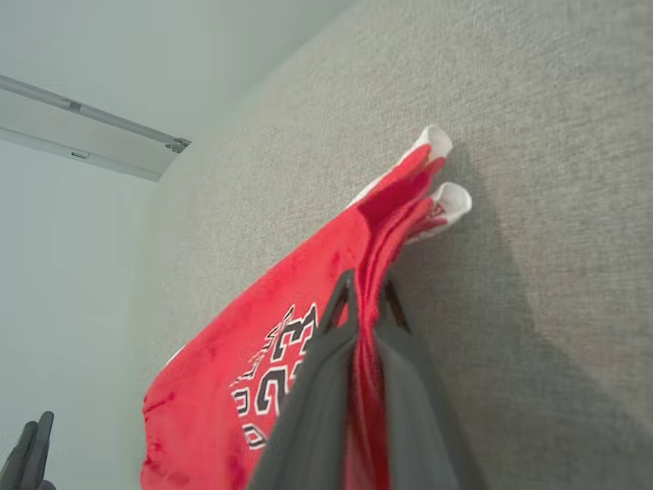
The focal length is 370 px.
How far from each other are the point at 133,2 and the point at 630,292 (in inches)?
29.50

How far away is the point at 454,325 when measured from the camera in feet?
0.432

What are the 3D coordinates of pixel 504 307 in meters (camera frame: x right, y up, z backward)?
(0.060, -0.021, -0.119)

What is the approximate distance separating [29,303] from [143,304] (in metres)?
0.523

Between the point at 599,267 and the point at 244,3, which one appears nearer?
the point at 599,267

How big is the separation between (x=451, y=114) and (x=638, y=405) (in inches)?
4.76

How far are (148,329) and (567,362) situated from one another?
0.462 m

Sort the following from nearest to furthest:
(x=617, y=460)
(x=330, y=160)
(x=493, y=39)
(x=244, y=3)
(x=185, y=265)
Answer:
(x=617, y=460) → (x=493, y=39) → (x=330, y=160) → (x=185, y=265) → (x=244, y=3)

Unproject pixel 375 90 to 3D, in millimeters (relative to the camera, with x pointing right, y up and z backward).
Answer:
(27, 85, -199)

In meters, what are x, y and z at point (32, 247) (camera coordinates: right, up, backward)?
(-0.647, -0.005, -0.831)

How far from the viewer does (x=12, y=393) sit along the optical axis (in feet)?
2.578

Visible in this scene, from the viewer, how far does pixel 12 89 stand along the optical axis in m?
0.817

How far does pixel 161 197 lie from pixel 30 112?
0.579 m

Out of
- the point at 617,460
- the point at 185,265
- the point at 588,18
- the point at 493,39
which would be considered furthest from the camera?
the point at 185,265

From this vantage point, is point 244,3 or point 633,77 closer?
point 633,77

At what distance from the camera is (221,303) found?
290mm

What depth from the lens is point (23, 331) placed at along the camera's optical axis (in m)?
0.810

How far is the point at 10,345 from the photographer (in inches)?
31.21

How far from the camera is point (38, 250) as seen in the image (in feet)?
2.753

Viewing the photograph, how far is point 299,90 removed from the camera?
27.4 centimetres

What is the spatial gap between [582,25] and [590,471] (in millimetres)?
141

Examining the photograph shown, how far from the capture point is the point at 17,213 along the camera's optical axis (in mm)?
817

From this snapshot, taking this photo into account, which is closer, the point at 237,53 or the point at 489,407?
the point at 489,407
